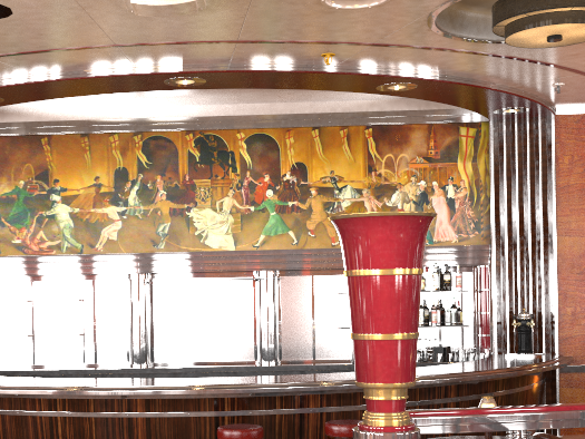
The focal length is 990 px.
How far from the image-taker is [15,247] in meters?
10.7

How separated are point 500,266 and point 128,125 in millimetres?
4284

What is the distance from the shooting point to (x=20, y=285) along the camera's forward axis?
427 inches

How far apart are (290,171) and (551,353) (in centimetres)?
336

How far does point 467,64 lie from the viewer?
8459mm

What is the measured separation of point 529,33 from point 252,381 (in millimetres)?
3286

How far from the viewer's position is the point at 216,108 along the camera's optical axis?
10.8m

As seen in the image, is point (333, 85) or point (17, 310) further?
point (17, 310)

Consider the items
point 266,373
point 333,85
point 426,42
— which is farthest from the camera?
point 266,373

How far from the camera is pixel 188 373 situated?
1043cm

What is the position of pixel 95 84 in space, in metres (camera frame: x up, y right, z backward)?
(1.14, -1.66, -8.32)

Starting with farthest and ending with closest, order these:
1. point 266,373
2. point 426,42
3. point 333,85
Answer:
point 266,373
point 333,85
point 426,42

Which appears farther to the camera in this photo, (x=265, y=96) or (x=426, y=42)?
(x=265, y=96)

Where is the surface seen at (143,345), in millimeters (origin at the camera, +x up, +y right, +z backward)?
(-1382, -1633, -10679)

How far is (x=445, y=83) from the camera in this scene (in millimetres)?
8859

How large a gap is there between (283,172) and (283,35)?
12.1 ft

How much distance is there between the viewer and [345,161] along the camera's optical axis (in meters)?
10.9

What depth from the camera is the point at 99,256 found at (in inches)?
420

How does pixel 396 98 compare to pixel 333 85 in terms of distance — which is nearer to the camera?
pixel 333 85

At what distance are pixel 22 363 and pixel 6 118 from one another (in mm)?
2721

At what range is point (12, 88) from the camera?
835 centimetres

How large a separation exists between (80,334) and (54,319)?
433 mm

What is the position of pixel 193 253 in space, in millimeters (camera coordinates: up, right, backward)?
(-367, -1078, -10721)
